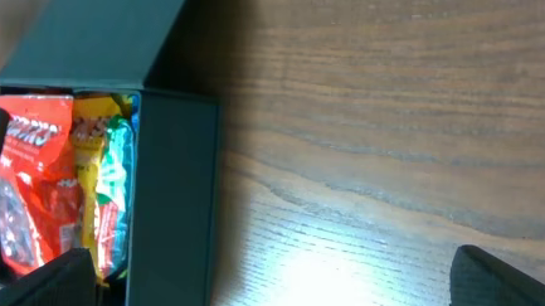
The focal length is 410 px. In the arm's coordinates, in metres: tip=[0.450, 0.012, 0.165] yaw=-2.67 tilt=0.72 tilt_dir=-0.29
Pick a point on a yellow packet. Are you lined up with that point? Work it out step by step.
Yellow packet: pixel (92, 110)
Where the gripper would land if it went straight down: (424, 200)
Error right in the picture ≈ -0.252 m
Error up in the picture ≈ 0.061 m
Picture right, in the arm's axes = (cos(yaw), sin(yaw)) = (cos(-2.67), sin(-2.67)) = (-0.891, -0.454)
Picture up, in the arm's axes = (-sin(yaw), cos(yaw)) = (0.454, -0.891)
Move = error right × picture right + error up × picture up = -0.252 × (-0.891, -0.454) + 0.061 × (0.454, -0.891) = (0.252, 0.060) m
Goal = tip + move = (0.450, 0.012) + (0.252, 0.060) = (0.702, 0.072) m
Length of the move = √(0.252² + 0.060²) = 0.259 m
Lined up (within 0.02 m)? 0.259 ≥ 0.02, so no
